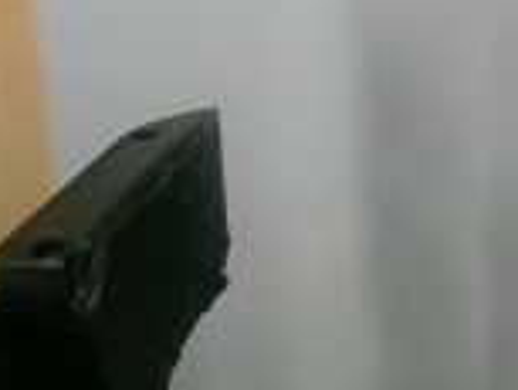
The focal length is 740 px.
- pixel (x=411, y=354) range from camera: 16.1 centimeters
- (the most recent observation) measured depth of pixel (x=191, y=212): 9.5 centimeters
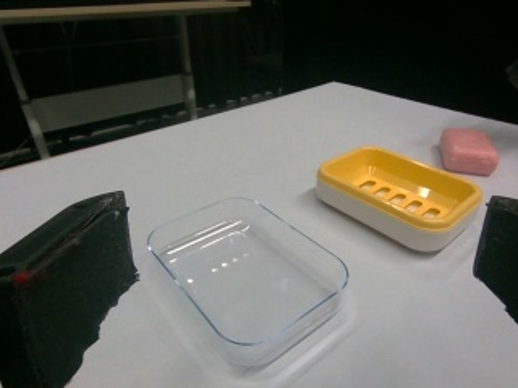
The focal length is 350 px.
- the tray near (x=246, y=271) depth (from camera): 26.8 centimeters
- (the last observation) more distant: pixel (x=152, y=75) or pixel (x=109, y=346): pixel (x=152, y=75)
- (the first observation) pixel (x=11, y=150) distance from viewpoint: 18.4 centimeters
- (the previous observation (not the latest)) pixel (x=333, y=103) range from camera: 15.3 centimeters
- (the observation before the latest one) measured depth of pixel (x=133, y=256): 8.1 centimeters
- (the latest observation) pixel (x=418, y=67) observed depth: 83.2 centimeters
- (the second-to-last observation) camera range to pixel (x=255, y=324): 16.9 centimeters
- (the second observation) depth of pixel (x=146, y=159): 44.4 centimeters
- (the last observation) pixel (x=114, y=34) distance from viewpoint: 185.8 centimeters
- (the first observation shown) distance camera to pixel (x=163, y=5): 15.7 centimeters
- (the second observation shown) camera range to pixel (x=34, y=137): 154.1 centimeters
